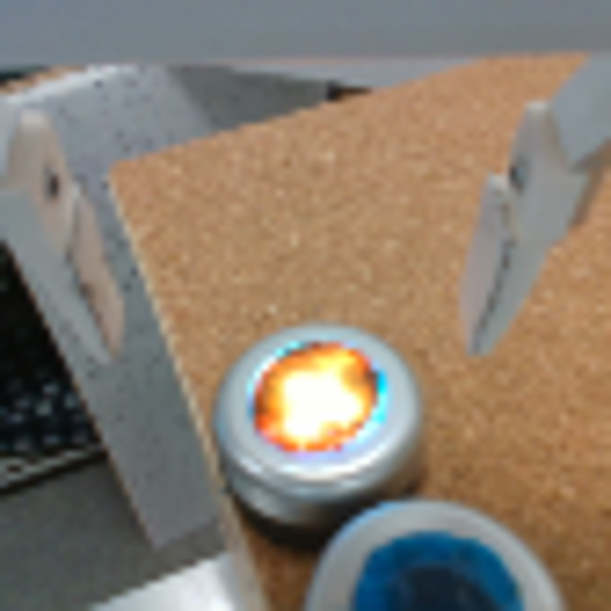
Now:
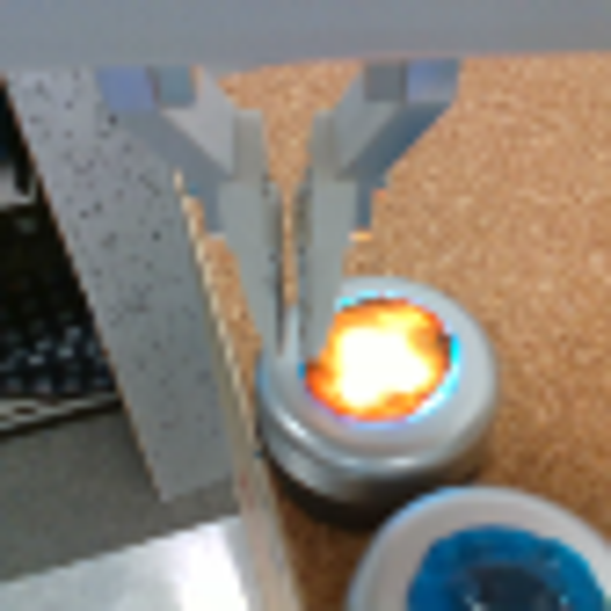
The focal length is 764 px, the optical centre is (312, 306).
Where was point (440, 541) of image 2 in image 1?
[379, 549]
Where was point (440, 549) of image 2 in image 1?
[379, 556]
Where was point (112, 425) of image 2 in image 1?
[97, 476]
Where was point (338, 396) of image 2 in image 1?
[285, 433]
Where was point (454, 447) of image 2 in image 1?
[389, 467]
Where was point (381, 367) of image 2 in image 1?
[320, 405]
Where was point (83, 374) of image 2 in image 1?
[64, 429]
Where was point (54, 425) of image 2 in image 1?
[39, 483]
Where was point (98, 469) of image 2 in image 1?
[87, 522]
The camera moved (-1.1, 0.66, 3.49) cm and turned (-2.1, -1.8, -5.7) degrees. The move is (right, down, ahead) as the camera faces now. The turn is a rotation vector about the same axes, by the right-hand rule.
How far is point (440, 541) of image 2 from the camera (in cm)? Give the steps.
In image 1: (379, 549)
Lens distortion: small
Corrected for the turn = (379, 549) rotated by (2.1, 1.8, 5.7) degrees = (379, 526)
Disparity in x = 379 - 440 = -61 px
Pixels from centre = 379 - 312 = 67 px
Depth = (focal length · move right - pixels from centre · move ahead) / disparity = (764 · (-1.1) - 67 · 3.49) / (-61) = (-840.4 - 233.83) / (-61) = -1074.23 / (-61) = 17.6 cm
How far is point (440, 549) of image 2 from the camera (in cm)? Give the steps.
In image 1: (379, 556)
Lens distortion: small
Corrected for the turn = (379, 556) rotated by (2.1, 1.8, 5.7) degrees = (379, 533)
Disparity in x = 379 - 440 = -61 px
Pixels from centre = 379 - 312 = 67 px
Depth = (focal length · move right - pixels from centre · move ahead) / disparity = (764 · (-1.1) - 67 · 3.49) / (-61) = (-840.4 - 233.83) / (-61) = -1074.23 / (-61) = 17.6 cm
